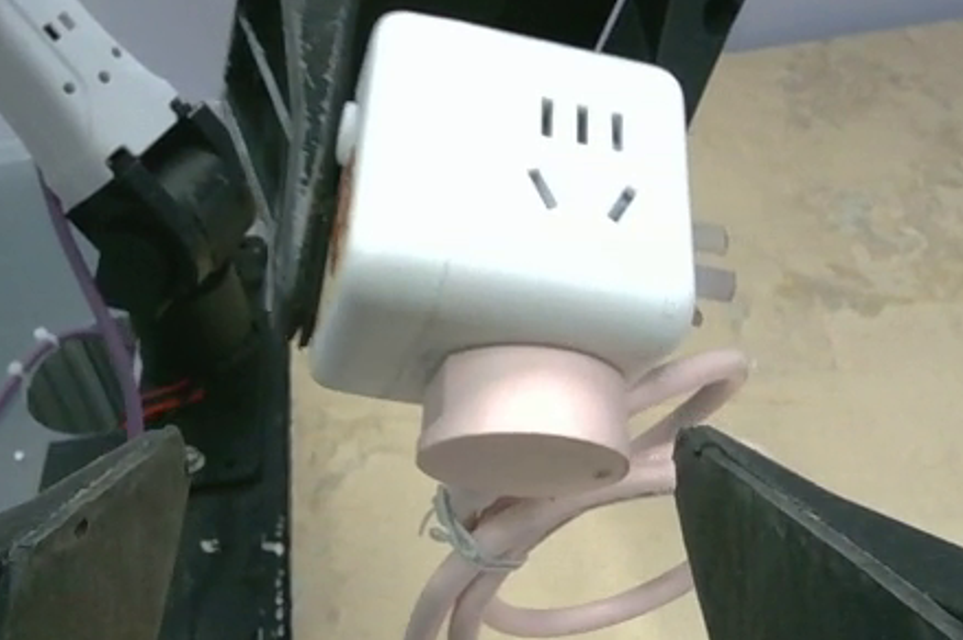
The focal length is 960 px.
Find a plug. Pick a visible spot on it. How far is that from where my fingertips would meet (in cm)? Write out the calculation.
Where the fingertips would meet: pixel (431, 422), depth ≈ 14.8 cm
Plug: pixel (512, 264), depth ≈ 14.7 cm
Forward = object depth - fingertip depth = 14.7 - 14.8 = -0.1 cm
Right of the fingertips ≈ 1.3 cm
Down from the fingertips ≈ -2.5 cm
Total distance = √(forward² + right² + down²) = √((-0.1)² + 1.3² + (-2.5)²) = 2.8 cm
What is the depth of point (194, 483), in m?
0.476
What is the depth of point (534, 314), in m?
0.150
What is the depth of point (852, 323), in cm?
52.7
